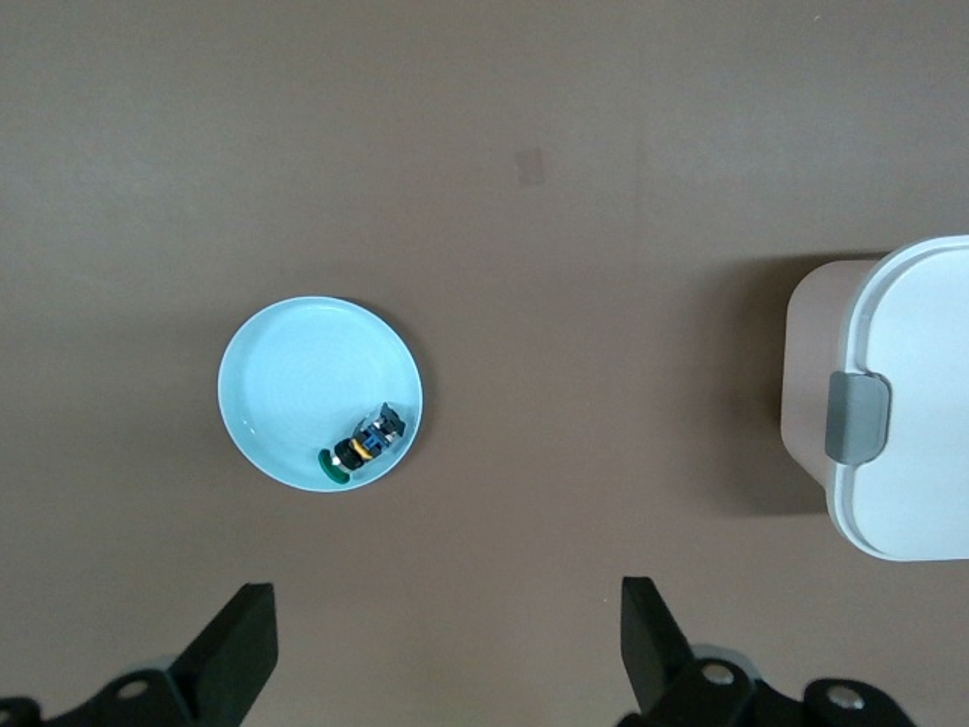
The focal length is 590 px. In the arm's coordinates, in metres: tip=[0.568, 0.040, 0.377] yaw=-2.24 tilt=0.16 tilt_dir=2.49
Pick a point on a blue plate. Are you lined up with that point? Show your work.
Blue plate: pixel (311, 364)
Spot straight below the gripper: (475, 335)
Gap right in the picture ≈ -0.152 m
Gap up in the picture ≈ -0.022 m
Picture right, in the arm's axes = (cos(yaw), sin(yaw)) = (cos(-2.24), sin(-2.24)) = (-0.620, -0.784)
Picture up, in the arm's axes = (-sin(yaw), cos(yaw)) = (0.784, -0.620)
Move = gap right * picture right + gap up * picture up = -0.152 * (-0.620, -0.784) + (-0.022) * (0.784, -0.620) = (0.077, 0.133) m
New position = tip + move = (0.568, 0.040) + (0.077, 0.133) = (0.645, 0.173) m
Distance to move = sqrt(0.077^2 + 0.133^2) = 0.154 m
Lined up (within 0.02 m)? 0.154 >= 0.02, so no
